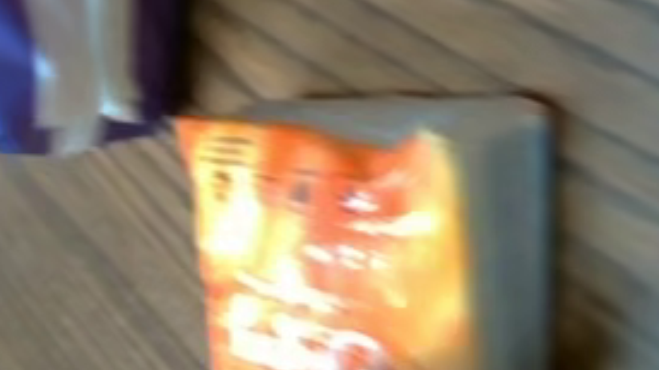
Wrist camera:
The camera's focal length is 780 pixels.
The spot at (260, 289) appears at a camera distance of 111 millimeters.
The spot at (275, 188) appears at a camera distance of 105 millimeters.
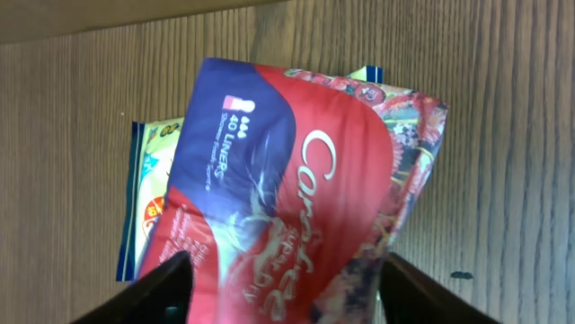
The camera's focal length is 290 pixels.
The spot at (118, 283) appears at a camera distance of 286 millimeters.
The spot at (533, 164) appears at a camera distance of 181 millimeters.
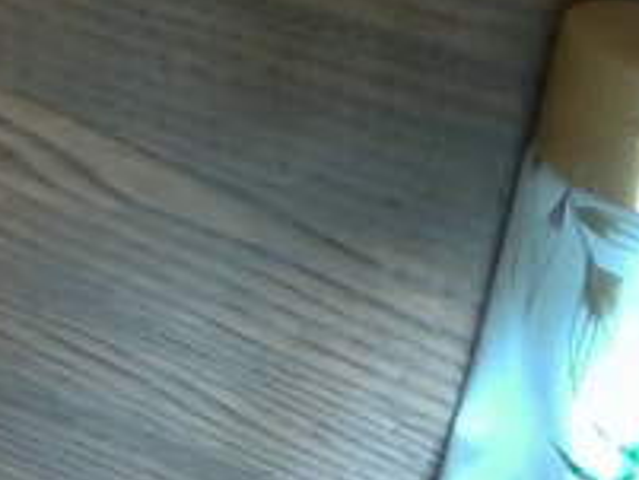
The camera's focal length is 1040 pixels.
The spot at (106, 414) appears at a camera distance of 275 millimeters.
The spot at (507, 27) appears at a camera distance of 214 millimeters.
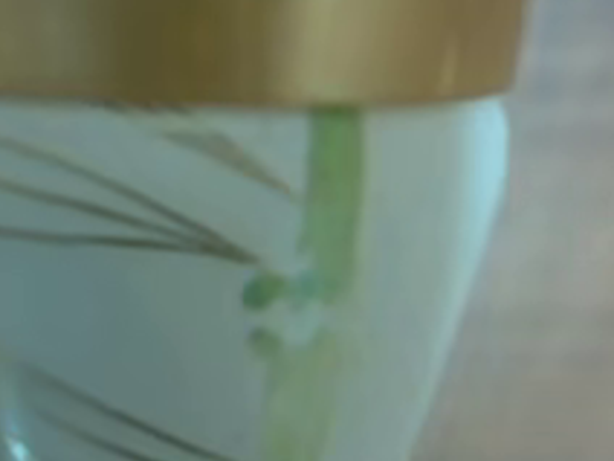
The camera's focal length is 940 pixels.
The spot at (70, 169) appears at a camera distance of 138 millimeters.
The spot at (398, 314) appears at a camera distance of 144 millimeters.
